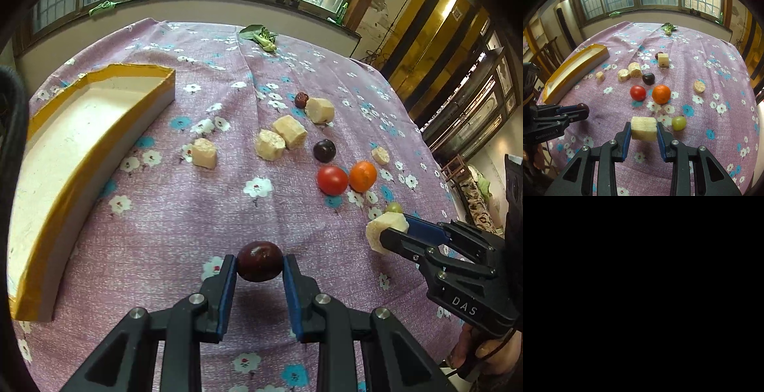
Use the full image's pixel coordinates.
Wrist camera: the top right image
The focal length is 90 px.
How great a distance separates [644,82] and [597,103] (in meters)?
0.116

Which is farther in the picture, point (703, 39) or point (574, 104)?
point (703, 39)

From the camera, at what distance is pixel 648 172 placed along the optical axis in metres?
0.116

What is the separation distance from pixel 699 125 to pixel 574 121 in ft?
0.729

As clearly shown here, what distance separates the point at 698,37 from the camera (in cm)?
36.3

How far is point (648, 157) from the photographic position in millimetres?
130

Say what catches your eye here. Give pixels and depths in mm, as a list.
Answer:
- purple flowered cloth [711, 75]: 205 mm
- pale sugarcane chunk [643, 128]: 113 mm
- green grape [679, 123]: 139 mm
- leafy green vegetable [668, 28]: 381 mm
- dark plum [648, 78]: 194 mm
- red tomato [638, 92]: 172 mm

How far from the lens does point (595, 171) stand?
0.365 ft

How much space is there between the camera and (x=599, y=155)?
2.43 inches

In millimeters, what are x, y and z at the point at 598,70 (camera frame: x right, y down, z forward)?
(-139, -94, 260)

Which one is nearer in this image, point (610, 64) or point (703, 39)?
point (610, 64)

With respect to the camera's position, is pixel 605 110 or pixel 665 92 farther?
pixel 605 110

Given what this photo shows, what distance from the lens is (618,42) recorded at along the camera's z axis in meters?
0.358

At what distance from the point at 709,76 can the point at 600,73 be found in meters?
0.302

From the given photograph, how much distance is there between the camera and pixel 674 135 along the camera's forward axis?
14.5 centimetres

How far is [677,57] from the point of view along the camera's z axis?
0.255 m

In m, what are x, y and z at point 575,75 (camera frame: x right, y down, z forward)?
(-0.209, -0.077, 0.227)

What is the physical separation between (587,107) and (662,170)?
0.584 ft
